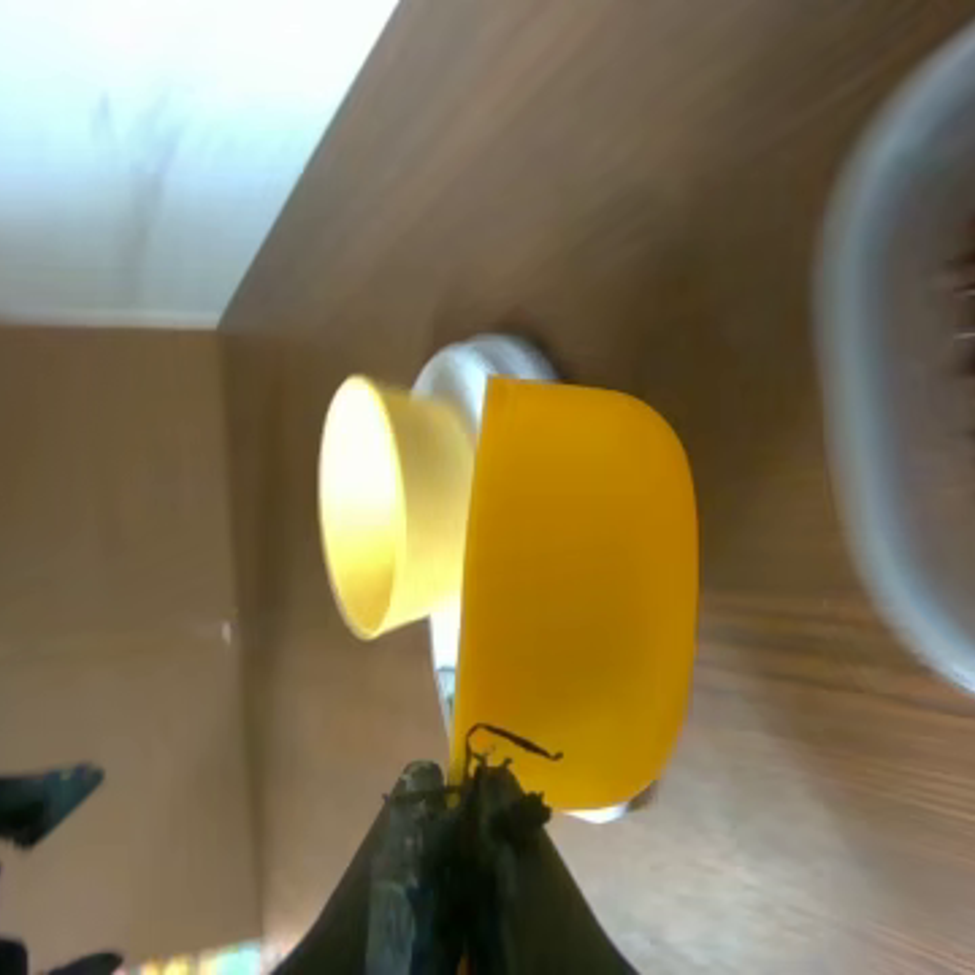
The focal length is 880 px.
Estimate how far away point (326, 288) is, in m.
0.738
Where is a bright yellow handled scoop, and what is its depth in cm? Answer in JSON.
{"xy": [580, 532], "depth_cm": 12.0}
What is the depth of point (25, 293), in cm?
102.8
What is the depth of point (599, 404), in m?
0.132
